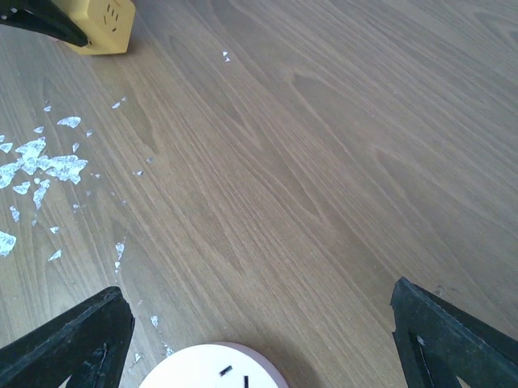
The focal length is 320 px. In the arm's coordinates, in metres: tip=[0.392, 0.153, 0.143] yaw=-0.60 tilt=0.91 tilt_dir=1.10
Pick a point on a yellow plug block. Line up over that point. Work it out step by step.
Yellow plug block: at (105, 20)
Spot straight below the gripper: (292, 325)
Gap right in the picture ≈ -0.166 m
Gap up in the picture ≈ 0.275 m
Picture right, in the arm's axes = (cos(yaw), sin(yaw)) = (cos(-0.60), sin(-0.60)) = (0.825, -0.565)
Picture up, in the arm's axes = (-sin(yaw), cos(yaw)) = (0.565, 0.825)
Move = gap right × picture right + gap up × picture up = -0.166 × (0.825, -0.565) + 0.275 × (0.565, 0.825) = (0.018, 0.321) m
Goal = tip + move = (0.392, 0.153) + (0.018, 0.321) = (0.410, 0.474) m
Distance to move = √(0.018² + 0.321²) = 0.322 m
Lined up to begin with (within 0.02 m)? 0.322 ≥ 0.02, so no
